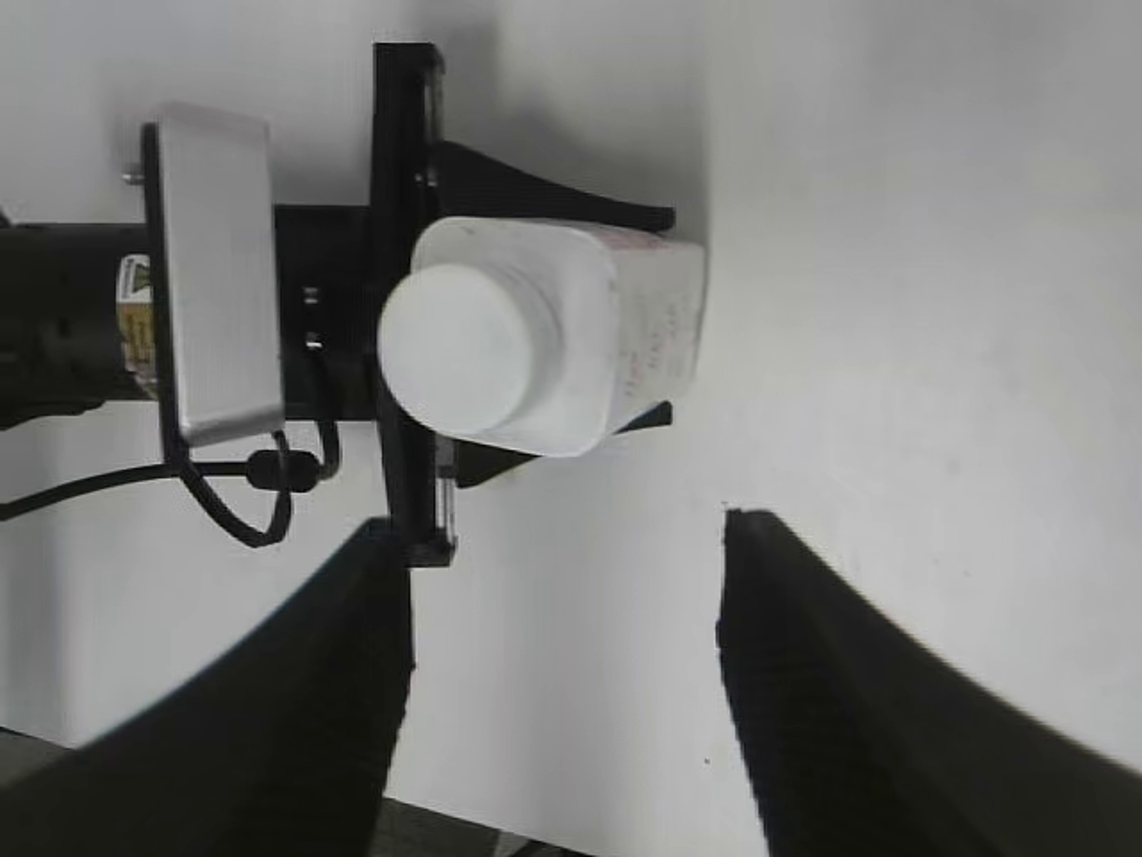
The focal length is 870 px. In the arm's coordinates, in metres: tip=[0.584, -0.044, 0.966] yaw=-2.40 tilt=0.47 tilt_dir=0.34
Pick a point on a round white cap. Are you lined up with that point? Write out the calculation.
Round white cap: at (461, 349)
Going straight down, the gripper lands at: (800, 344)
Error right in the picture ≈ -0.055 m
Error up in the picture ≈ 0.017 m
Picture right, in the arm's axes = (cos(yaw), sin(yaw)) = (cos(-2.40), sin(-2.40)) = (-0.737, -0.675)
Picture up, in the arm's axes = (-sin(yaw), cos(yaw)) = (0.675, -0.737)
Move = error right * picture right + error up * picture up = -0.055 * (-0.737, -0.675) + 0.017 * (0.675, -0.737) = (0.052, 0.025) m
Goal = tip + move = (0.584, -0.044) + (0.052, 0.025) = (0.636, -0.019) m
Distance to move = sqrt(0.052^2 + 0.025^2) = 0.058 m
Lined up (within 0.02 m)? 0.058 >= 0.02, so no
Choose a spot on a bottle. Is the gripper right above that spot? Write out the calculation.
Bottle: at (532, 334)
Going straight down, the gripper lands at: (800, 344)
Error right in the picture ≈ -0.038 m
Error up in the picture ≈ 0.021 m
Picture right, in the arm's axes = (cos(yaw), sin(yaw)) = (cos(-2.40), sin(-2.40)) = (-0.737, -0.675)
Picture up, in the arm's axes = (-sin(yaw), cos(yaw)) = (0.675, -0.737)
Move = error right * picture right + error up * picture up = -0.038 * (-0.737, -0.675) + 0.021 * (0.675, -0.737) = (0.042, 0.010) m
Goal = tip + move = (0.584, -0.044) + (0.042, 0.010) = (0.626, -0.034) m
Distance to move = sqrt(0.042^2 + 0.010^2) = 0.043 m
Lined up (within 0.02 m)? 0.043 >= 0.02, so no
